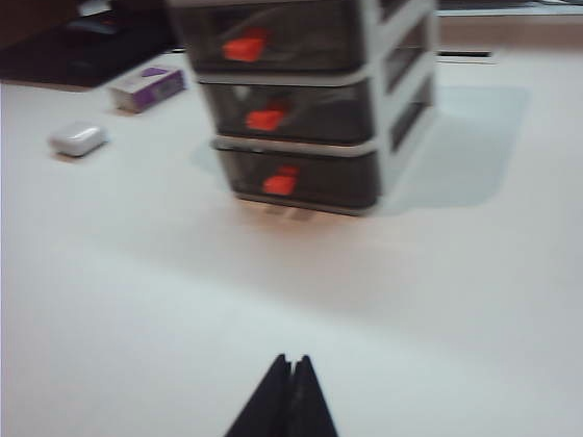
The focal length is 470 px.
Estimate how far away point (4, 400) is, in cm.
25.7
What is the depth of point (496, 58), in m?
0.513
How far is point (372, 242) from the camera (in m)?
0.310
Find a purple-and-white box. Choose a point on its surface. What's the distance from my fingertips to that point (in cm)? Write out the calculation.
Where the fingertips would meet: at (294, 375), depth ≈ 9.6 cm
Purple-and-white box: at (135, 93), depth ≈ 55.5 cm
Ahead = object depth - fingertip depth = 55.5 - 9.6 = 45.9 cm
Right of the fingertips ≈ -22.8 cm
Down from the fingertips ≈ -15.1 cm
Total distance = sqrt(ahead^2 + right^2 + down^2) = sqrt(45.9^2 + (-22.8)^2 + (-15.1)^2) = 53.4 cm
